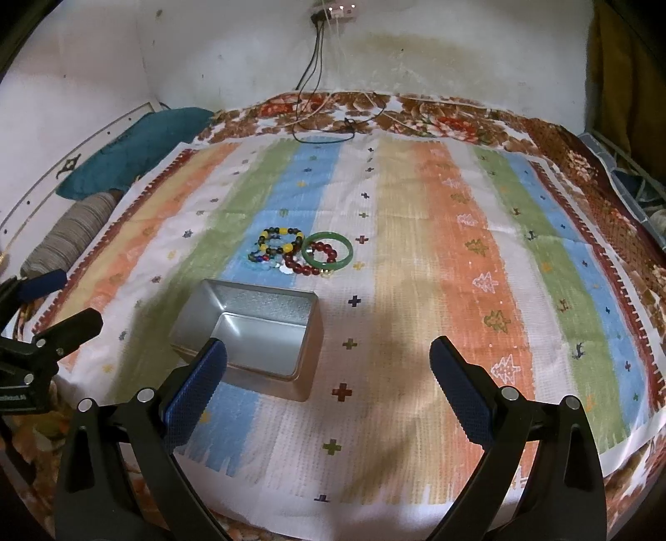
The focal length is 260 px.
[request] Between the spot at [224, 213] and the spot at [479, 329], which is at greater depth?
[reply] The spot at [224, 213], by depth.
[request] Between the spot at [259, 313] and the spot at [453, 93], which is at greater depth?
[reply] The spot at [453, 93], by depth.
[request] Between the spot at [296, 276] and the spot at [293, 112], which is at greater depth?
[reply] The spot at [293, 112], by depth.
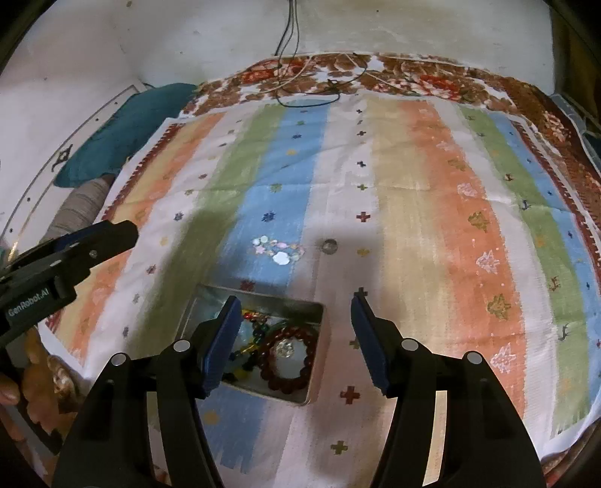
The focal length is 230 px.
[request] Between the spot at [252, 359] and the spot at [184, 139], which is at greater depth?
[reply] The spot at [184, 139], by depth.
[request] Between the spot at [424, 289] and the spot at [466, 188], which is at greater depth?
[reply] The spot at [466, 188], by depth.
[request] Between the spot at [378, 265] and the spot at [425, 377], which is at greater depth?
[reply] The spot at [378, 265], by depth.
